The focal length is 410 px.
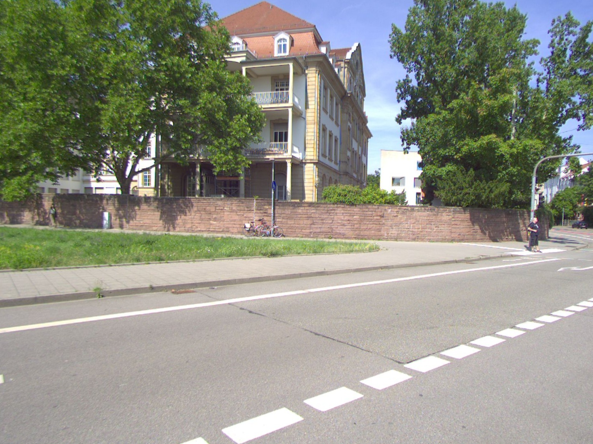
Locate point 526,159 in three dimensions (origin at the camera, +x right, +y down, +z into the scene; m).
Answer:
(16.67, -4.39, 29.04)

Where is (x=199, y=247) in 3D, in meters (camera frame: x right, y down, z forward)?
(-3.52, 0.90, 14.91)

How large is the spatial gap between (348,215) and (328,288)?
16564 millimetres

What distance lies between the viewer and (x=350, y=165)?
5170 cm

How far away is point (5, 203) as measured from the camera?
3225cm

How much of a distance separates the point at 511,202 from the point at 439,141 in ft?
25.0

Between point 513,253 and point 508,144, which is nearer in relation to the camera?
point 513,253

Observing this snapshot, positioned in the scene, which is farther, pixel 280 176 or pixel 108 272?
pixel 280 176

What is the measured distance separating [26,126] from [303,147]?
70.7ft

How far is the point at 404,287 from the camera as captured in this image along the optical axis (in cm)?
923

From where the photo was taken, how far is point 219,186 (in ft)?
132

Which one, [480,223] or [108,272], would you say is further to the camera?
[480,223]

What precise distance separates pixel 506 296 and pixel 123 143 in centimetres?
2168

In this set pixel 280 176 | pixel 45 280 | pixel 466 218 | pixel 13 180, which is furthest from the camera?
pixel 280 176

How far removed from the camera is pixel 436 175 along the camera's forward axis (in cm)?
2858

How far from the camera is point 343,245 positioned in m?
17.6

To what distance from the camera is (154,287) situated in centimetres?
853

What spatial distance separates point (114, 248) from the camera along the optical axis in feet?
47.5

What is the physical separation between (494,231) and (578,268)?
50.3ft

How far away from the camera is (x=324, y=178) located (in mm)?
41138

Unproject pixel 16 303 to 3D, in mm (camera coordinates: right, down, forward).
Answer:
(-4788, 1344, 7075)

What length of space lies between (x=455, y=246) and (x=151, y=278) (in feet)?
57.7

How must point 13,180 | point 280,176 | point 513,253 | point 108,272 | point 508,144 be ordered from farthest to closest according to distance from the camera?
1. point 280,176
2. point 13,180
3. point 508,144
4. point 513,253
5. point 108,272
